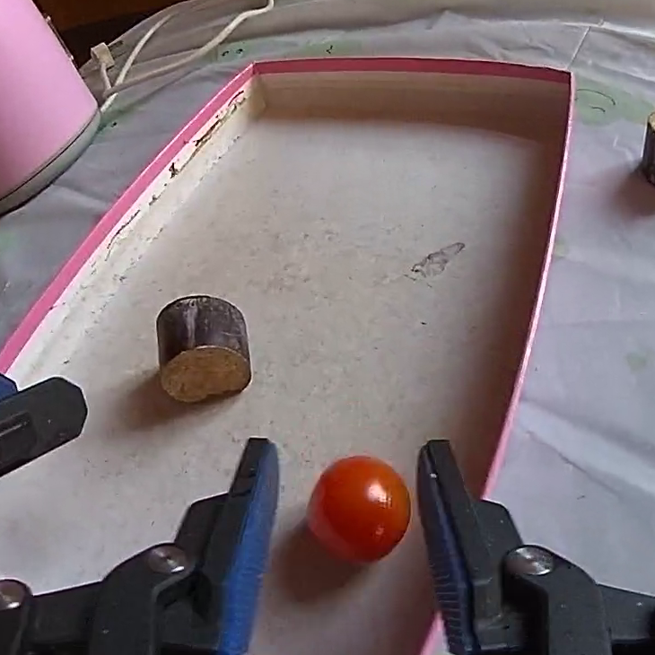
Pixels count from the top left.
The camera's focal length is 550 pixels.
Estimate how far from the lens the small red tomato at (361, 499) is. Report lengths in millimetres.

130

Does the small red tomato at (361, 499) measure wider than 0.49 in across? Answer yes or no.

Yes

